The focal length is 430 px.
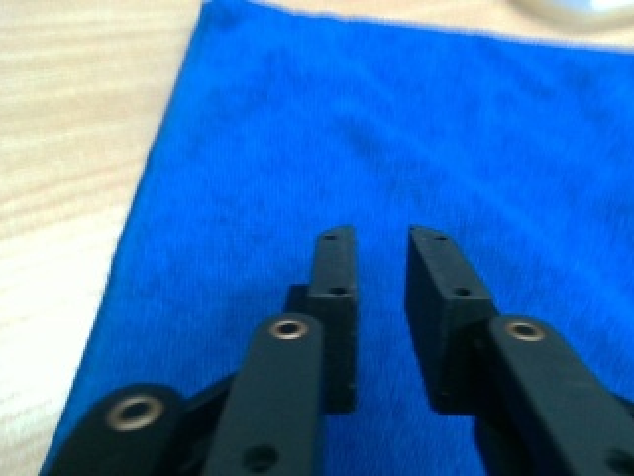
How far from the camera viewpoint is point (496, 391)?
0.068 m

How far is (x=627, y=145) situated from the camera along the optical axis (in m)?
0.188

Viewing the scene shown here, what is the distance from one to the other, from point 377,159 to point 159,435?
0.135 metres

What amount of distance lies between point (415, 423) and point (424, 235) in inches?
1.87

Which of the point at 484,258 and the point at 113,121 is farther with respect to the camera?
the point at 113,121

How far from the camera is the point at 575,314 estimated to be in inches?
5.53

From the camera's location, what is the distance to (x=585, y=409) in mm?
53

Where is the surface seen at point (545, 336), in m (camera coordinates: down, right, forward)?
(0.016, 0.036, 0.066)

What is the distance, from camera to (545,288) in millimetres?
146

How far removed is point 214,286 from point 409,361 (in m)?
0.060

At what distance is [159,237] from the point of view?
148 mm

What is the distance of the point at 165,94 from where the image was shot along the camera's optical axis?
19.2cm

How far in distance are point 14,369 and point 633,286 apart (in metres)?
0.209

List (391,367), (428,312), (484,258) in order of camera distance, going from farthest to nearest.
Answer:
(484,258)
(391,367)
(428,312)

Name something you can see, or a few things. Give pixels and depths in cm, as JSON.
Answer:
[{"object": "cloth", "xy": [531, 127], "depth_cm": 19.1}]

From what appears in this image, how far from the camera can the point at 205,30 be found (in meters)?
0.203

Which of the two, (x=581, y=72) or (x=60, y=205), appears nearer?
(x=60, y=205)

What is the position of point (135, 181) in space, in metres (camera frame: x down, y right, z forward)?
(-0.021, -0.068, 0.165)
